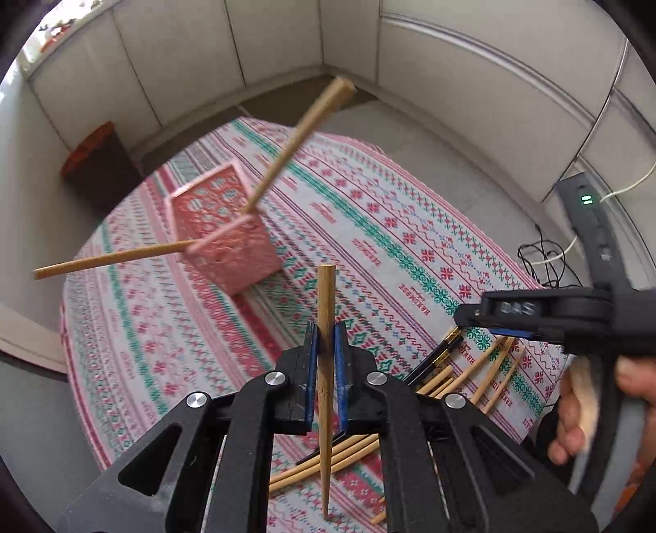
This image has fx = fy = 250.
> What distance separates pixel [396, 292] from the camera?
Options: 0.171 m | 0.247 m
0.247 m
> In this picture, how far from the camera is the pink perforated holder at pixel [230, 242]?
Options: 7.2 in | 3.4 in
7.2 in
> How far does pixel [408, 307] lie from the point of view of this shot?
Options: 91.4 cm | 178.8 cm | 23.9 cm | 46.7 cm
23.9 cm
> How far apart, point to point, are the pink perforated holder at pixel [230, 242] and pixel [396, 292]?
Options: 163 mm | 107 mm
163 mm
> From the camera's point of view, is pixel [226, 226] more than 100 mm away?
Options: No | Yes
Yes
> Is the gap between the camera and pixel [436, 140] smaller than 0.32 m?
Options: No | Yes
No
